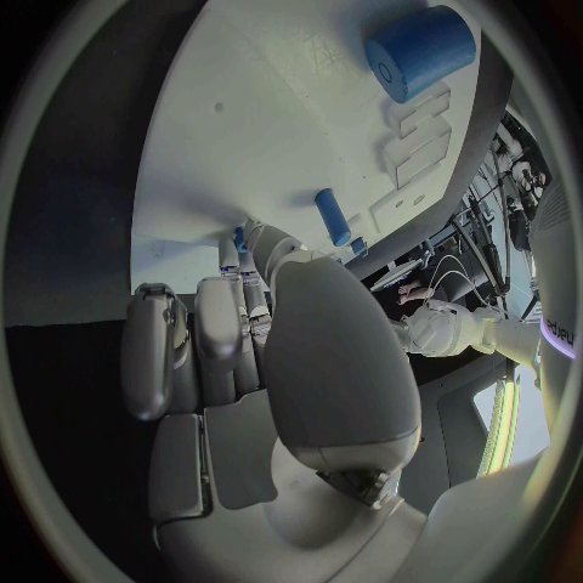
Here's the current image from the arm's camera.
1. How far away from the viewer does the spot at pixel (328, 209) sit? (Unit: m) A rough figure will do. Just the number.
0.12
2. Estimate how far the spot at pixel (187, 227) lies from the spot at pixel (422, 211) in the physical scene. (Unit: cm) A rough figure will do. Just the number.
40
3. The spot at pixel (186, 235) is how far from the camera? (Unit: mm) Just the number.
113
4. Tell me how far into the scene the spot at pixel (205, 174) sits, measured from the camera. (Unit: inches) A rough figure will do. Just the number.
3
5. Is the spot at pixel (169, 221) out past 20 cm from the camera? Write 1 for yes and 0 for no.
0
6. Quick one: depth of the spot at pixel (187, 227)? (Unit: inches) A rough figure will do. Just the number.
4
